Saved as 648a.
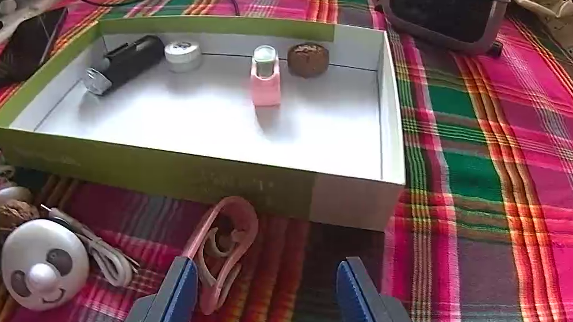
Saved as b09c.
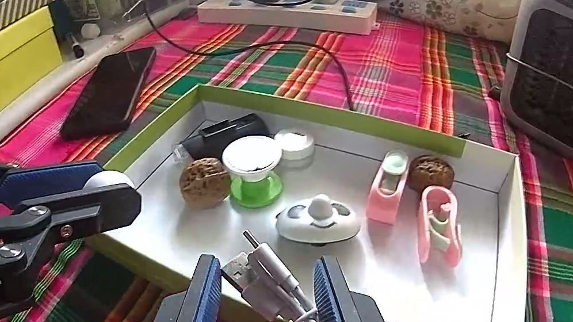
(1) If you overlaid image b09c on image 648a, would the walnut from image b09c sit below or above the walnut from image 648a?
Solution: below
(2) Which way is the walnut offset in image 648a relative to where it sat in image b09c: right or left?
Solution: right
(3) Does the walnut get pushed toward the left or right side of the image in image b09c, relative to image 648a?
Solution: left
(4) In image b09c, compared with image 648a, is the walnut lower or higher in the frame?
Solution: lower
